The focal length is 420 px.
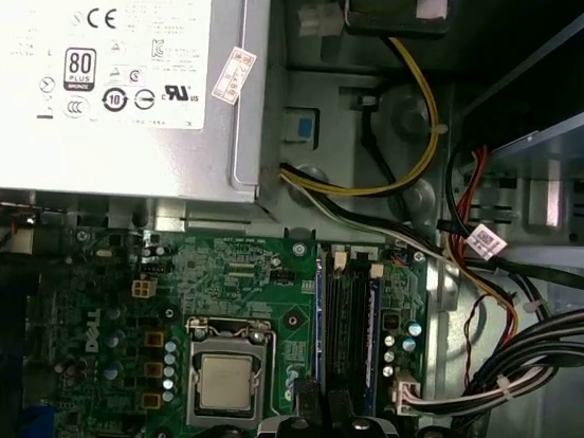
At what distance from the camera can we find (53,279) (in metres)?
0.254

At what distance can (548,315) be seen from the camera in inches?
8.01

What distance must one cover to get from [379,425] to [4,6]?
0.153 meters

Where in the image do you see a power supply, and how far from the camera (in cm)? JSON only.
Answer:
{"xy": [98, 78], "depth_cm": 11.6}

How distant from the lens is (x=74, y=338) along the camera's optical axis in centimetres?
25.3

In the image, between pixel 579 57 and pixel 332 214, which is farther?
pixel 332 214

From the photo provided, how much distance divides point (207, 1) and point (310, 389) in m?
0.121

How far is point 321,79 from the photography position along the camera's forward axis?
0.890 feet

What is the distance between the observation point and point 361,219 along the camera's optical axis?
0.837 ft

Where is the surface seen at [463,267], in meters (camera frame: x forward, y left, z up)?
(0.231, -0.096, -0.027)

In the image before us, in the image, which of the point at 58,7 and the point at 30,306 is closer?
the point at 58,7

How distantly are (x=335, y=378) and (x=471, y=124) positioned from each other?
0.169 metres

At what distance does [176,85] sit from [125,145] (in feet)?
0.071

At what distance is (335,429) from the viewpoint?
0.109 meters

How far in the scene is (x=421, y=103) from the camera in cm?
26.8

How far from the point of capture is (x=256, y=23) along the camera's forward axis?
0.117m

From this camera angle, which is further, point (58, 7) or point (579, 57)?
point (579, 57)

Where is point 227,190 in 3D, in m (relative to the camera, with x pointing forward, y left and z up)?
(0.114, 0.017, 0.008)

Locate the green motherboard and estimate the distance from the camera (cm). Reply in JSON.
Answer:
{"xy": [98, 323], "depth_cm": 25.3}
